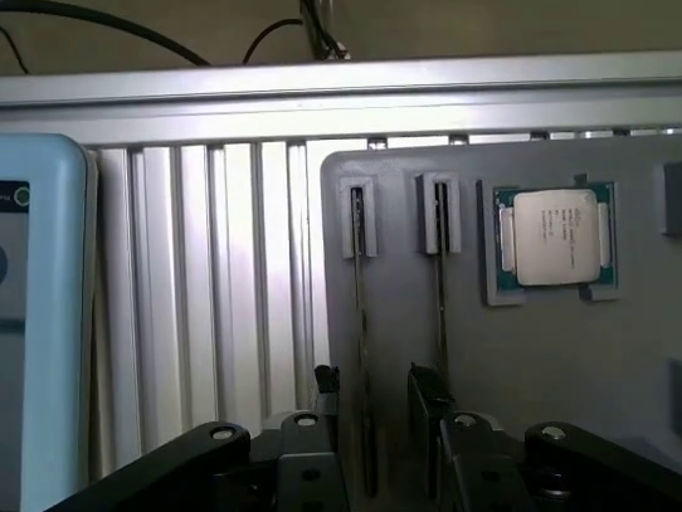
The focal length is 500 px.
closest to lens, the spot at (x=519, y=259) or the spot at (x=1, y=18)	spot at (x=519, y=259)
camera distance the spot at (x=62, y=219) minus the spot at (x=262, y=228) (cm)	-4
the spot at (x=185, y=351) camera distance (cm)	25
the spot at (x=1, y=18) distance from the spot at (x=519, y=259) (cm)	128
